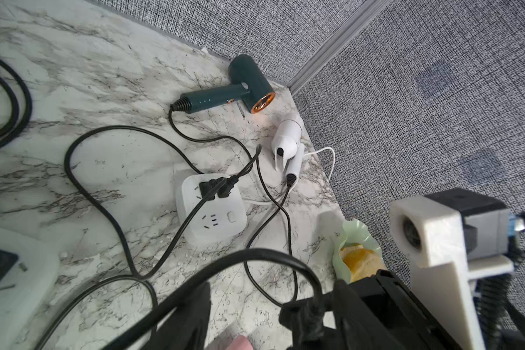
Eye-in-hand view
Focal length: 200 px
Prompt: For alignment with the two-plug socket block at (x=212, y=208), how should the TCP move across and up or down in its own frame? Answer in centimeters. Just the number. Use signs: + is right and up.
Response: [-8.1, -7.8]

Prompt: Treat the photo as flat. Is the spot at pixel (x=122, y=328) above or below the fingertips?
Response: below

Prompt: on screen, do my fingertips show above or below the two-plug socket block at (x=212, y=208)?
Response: below

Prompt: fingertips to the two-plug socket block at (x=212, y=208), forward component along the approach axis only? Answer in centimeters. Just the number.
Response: 17.3

